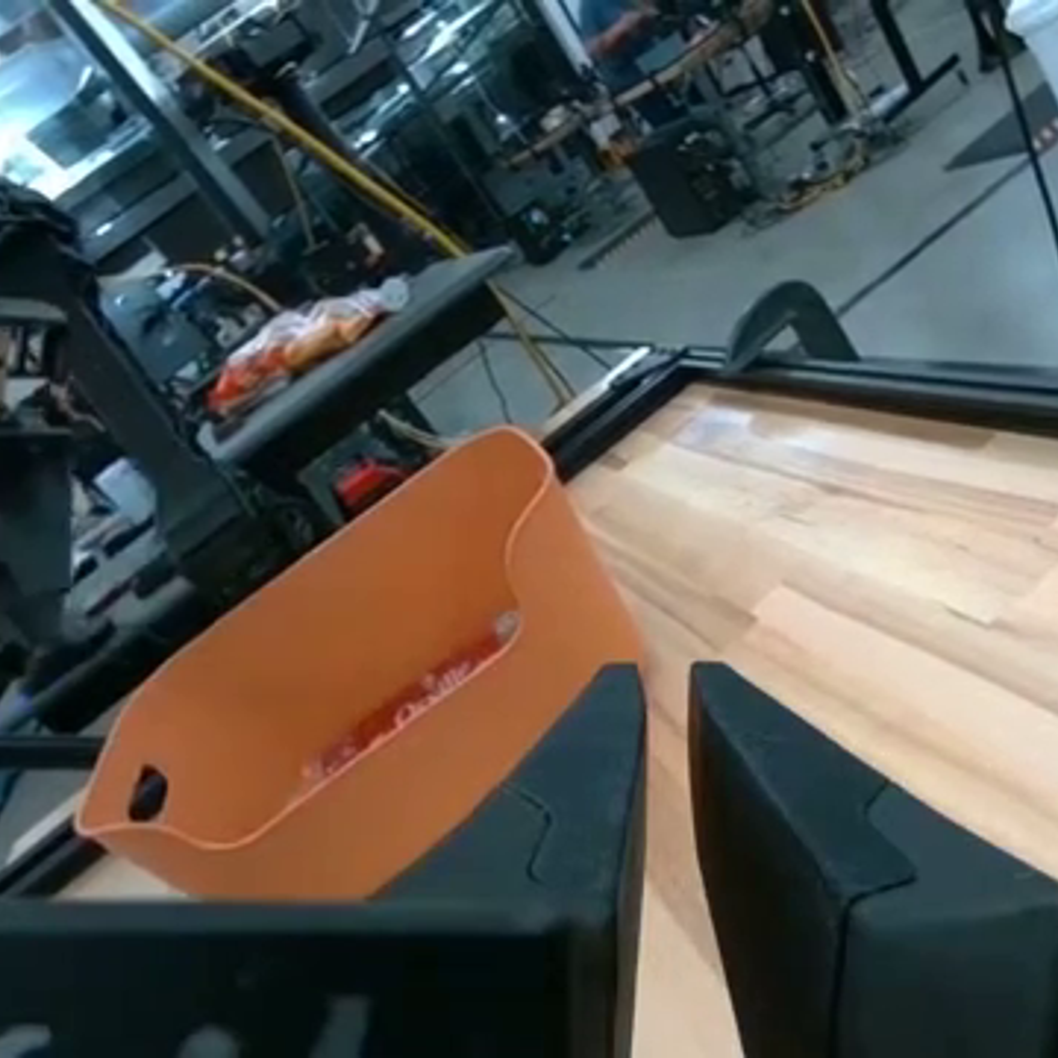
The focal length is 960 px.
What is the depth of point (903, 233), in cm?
331.8
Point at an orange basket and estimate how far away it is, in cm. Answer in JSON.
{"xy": [462, 553], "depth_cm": 58.1}
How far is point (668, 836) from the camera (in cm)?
38.2
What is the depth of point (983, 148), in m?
3.555
